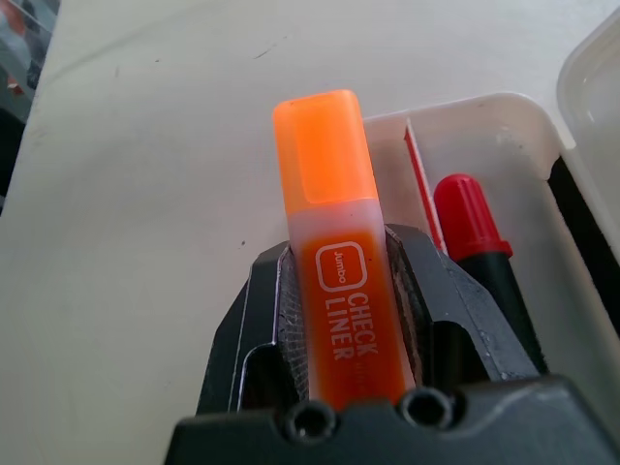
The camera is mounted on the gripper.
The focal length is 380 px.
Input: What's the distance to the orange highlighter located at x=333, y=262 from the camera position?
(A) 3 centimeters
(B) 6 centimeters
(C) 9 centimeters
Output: C
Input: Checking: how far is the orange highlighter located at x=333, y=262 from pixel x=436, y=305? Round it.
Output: 3 centimeters
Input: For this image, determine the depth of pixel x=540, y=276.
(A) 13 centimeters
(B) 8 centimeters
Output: A
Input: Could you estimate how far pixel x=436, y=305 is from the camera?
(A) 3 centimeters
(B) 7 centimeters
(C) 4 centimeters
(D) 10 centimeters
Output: B
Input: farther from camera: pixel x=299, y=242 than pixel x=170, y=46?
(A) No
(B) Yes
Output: A
